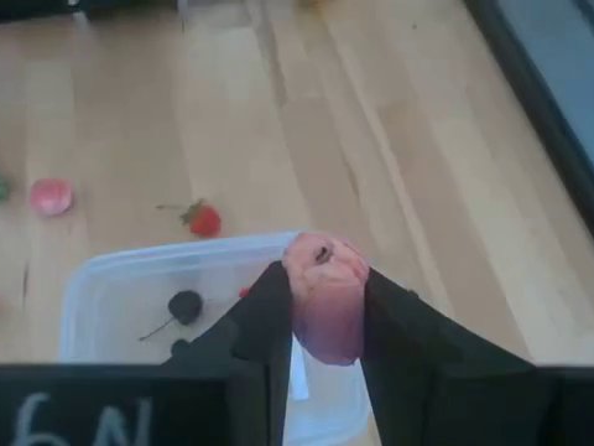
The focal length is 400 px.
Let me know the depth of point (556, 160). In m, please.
0.378 m, roughly.
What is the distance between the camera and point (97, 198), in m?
Looks like 0.346 m.
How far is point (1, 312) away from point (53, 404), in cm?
Just about 35.0 cm.
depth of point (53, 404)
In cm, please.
I'd estimate 3.5 cm.
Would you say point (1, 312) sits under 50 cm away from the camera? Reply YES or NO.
YES
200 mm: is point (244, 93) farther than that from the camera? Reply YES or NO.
YES
